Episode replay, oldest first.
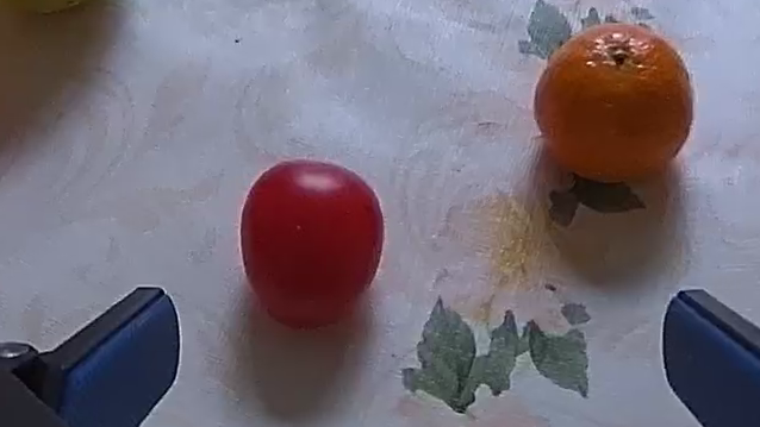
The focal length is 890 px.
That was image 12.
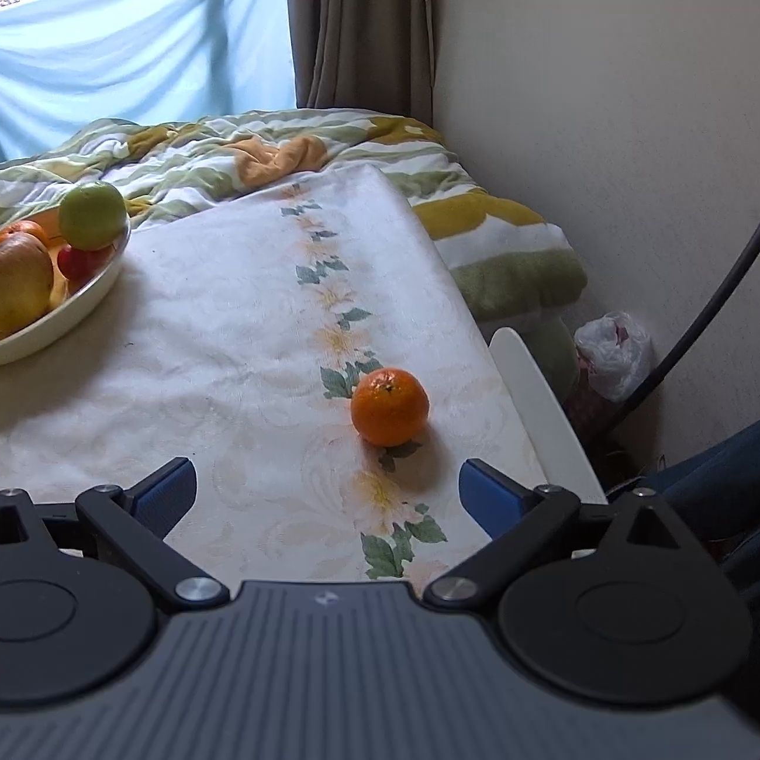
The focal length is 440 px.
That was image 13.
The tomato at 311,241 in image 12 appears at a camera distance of 6.7 inches.
